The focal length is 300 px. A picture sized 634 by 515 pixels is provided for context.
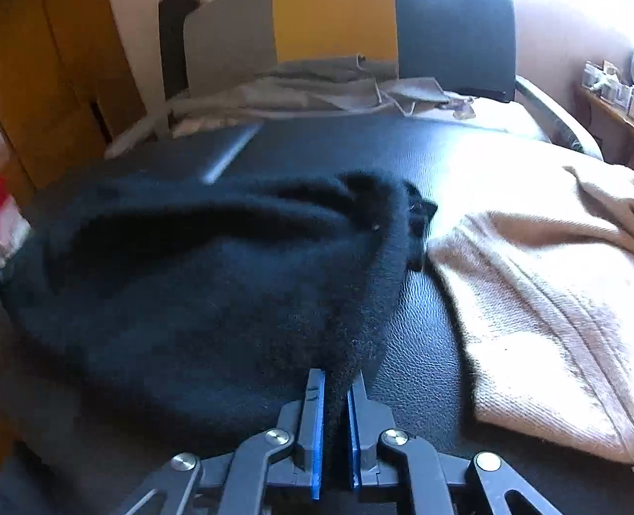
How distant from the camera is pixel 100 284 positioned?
7.73 inches

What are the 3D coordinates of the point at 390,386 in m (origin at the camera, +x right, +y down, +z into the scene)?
(0.042, 0.073, 0.157)

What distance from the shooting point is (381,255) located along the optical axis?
160 mm

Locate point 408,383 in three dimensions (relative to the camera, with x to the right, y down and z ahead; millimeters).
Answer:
(52, 71, 156)

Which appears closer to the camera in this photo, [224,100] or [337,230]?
[337,230]

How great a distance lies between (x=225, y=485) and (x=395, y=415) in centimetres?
11.9

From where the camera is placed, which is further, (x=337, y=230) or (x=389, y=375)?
(x=337, y=230)

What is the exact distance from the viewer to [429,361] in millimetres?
163

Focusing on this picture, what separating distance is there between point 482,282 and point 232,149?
0.38 meters

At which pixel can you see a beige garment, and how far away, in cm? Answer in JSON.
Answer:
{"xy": [578, 297], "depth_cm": 14.3}

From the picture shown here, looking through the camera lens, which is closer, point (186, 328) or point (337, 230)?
point (186, 328)

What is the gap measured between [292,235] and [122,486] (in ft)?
0.69

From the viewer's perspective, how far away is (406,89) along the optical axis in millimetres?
660

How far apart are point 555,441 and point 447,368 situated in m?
0.08

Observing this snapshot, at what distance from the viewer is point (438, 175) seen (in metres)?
0.30

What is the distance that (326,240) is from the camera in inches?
7.68

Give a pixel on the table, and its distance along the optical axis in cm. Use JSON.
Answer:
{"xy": [431, 346], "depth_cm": 16.9}

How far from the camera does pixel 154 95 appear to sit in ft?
4.14

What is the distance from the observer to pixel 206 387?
5.28 inches
